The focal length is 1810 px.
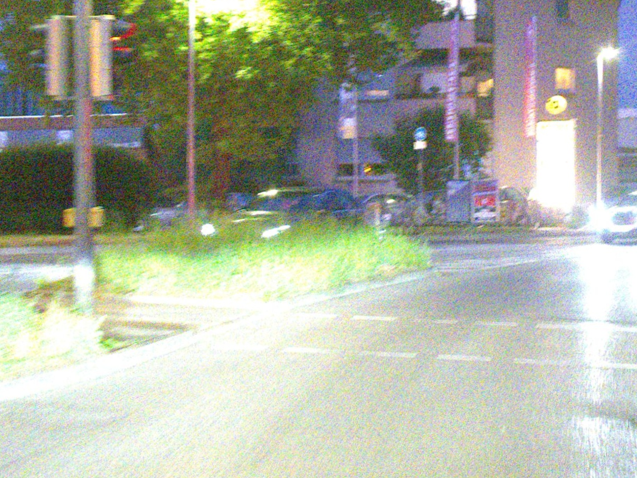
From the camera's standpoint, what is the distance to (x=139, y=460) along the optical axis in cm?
967

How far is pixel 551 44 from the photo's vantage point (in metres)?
59.9

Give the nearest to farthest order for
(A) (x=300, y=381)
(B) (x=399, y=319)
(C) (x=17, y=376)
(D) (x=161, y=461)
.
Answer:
(D) (x=161, y=461) → (C) (x=17, y=376) → (A) (x=300, y=381) → (B) (x=399, y=319)

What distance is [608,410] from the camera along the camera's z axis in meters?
12.6

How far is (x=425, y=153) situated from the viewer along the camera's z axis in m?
64.5

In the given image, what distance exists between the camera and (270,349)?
613 inches

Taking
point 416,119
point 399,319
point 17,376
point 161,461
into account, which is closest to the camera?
point 161,461

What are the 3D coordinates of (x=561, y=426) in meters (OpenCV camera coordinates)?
(1.55, 1.19, 11.55)

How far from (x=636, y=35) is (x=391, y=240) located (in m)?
54.9

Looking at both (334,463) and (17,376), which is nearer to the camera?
(334,463)

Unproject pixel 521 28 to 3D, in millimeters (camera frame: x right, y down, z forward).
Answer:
(7919, -8157, 70499)

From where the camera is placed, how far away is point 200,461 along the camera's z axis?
9.63m

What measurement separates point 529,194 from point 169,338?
43546mm

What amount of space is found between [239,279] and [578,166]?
42526 mm

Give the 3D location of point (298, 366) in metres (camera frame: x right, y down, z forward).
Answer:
(-0.16, 1.01, 14.44)

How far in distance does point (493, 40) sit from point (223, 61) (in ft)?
99.1

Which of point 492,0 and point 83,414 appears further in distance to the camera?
point 492,0

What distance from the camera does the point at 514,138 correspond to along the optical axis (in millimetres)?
70368

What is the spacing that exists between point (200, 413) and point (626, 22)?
228 feet

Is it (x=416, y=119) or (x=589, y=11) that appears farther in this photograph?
(x=589, y=11)

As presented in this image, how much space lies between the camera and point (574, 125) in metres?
62.5

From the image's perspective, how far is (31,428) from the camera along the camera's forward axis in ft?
34.8

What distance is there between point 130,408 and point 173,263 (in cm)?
999
